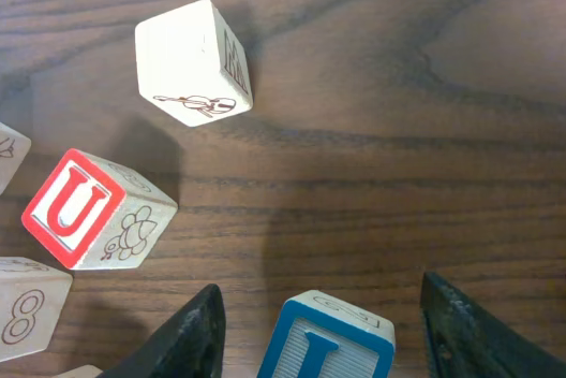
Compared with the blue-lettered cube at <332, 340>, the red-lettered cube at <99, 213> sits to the left in the photo.
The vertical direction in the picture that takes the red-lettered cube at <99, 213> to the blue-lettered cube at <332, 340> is down.
